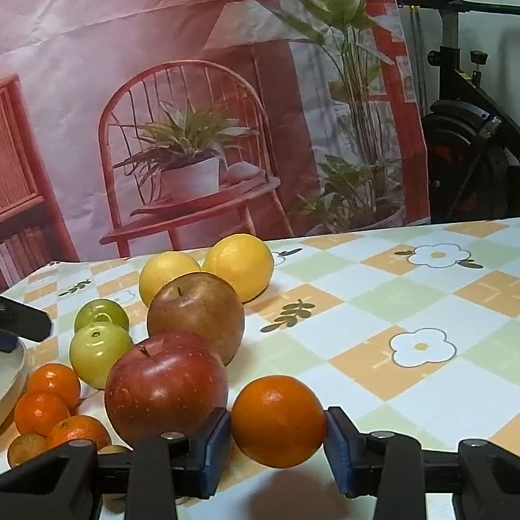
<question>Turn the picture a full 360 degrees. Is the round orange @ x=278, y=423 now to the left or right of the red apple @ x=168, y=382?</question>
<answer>right</answer>
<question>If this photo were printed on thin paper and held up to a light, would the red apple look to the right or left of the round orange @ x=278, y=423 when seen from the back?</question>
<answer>right</answer>
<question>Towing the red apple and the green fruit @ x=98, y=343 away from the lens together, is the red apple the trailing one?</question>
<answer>yes</answer>
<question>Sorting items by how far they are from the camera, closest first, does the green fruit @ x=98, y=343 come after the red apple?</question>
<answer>yes</answer>
